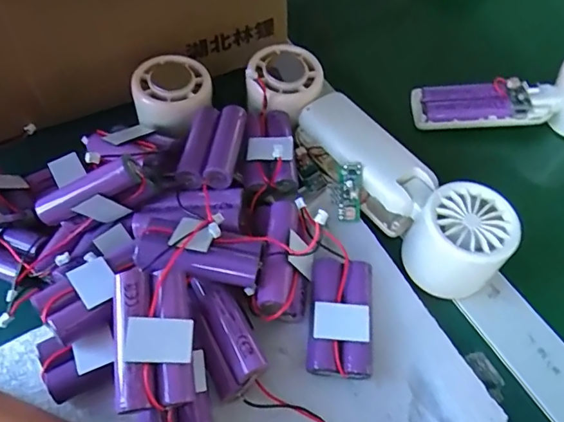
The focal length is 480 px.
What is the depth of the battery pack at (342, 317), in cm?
27.7
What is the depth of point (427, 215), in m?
0.293
